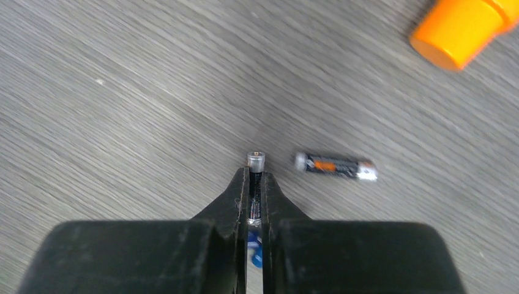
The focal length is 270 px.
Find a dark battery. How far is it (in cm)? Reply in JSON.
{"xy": [348, 168], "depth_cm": 14.0}
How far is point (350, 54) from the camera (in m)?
0.133
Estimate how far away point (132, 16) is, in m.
0.139
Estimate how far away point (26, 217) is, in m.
0.180
